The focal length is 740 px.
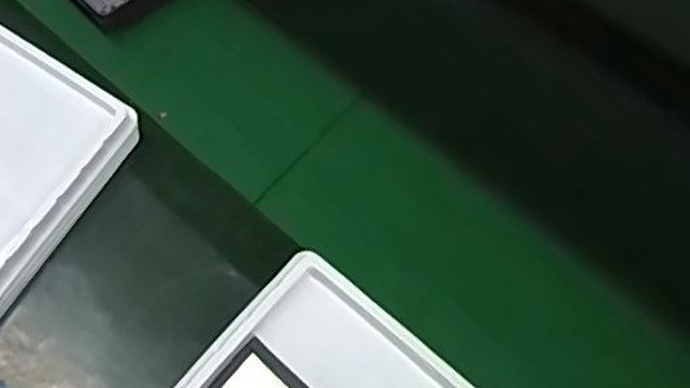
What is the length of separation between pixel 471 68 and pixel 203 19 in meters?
0.31

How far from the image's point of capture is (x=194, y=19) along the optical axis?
55.5 cm

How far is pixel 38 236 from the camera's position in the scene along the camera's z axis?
0.42m

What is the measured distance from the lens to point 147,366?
438 millimetres

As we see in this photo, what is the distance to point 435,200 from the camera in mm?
584

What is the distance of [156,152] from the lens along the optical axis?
1.618ft

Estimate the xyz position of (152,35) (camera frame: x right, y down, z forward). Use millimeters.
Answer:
(-151, -124, 551)

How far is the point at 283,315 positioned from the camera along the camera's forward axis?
1.372ft

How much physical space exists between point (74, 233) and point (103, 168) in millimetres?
46

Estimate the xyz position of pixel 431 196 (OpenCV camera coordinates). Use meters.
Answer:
(0.059, 0.000, 0.582)

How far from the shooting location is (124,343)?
0.44 m

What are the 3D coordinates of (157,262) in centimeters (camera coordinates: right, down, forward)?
(-11.9, 4.3, 45.8)

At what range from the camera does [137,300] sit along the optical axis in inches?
17.67

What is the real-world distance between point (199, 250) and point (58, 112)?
12.8 cm

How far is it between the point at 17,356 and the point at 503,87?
52.4cm

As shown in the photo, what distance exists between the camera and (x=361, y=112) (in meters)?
0.56

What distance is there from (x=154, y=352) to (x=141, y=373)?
0.045 ft
